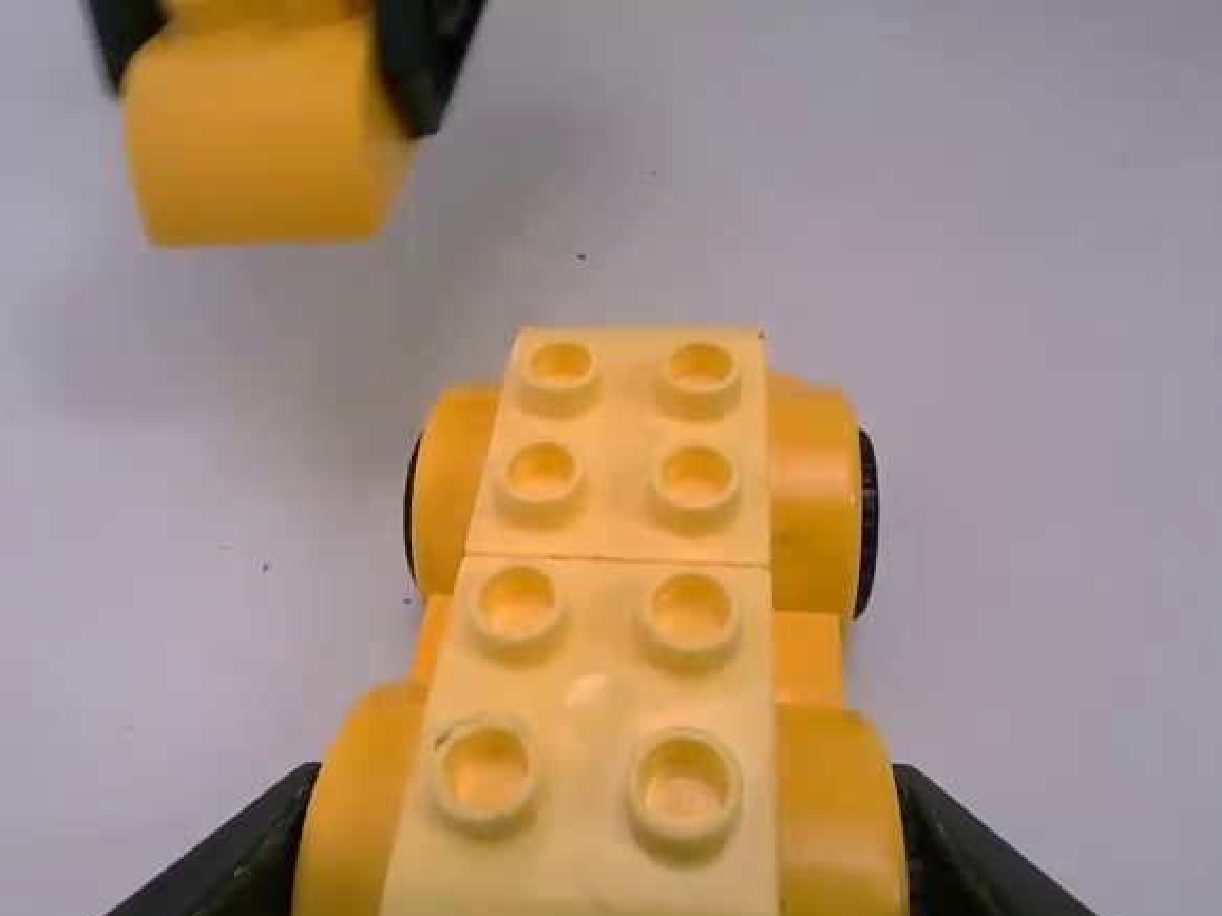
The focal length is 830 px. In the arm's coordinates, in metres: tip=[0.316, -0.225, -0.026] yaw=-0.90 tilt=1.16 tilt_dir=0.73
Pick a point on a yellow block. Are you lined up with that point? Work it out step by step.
Yellow block: at (264, 136)
Spot straight below the gripper: (594, 813)
Error right in the picture ≈ -0.032 m
Error up in the picture ≈ 0.065 m
Picture right, in the arm's axes = (cos(yaw), sin(yaw)) = (cos(-0.90), sin(-0.90)) = (0.622, -0.783)
Picture up, in the arm's axes = (-sin(yaw), cos(yaw)) = (0.783, 0.622)
Move = error right * picture right + error up * picture up = -0.032 * (0.622, -0.783) + 0.065 * (0.783, 0.622) = (0.031, 0.065) m
Goal = tip + move = (0.316, -0.225) + (0.031, 0.065) = (0.347, -0.160) m
Length of the move = sqrt(0.031^2 + 0.065^2) = 0.072 m
Lined up (within 0.02 m)? 0.072 >= 0.02, so no
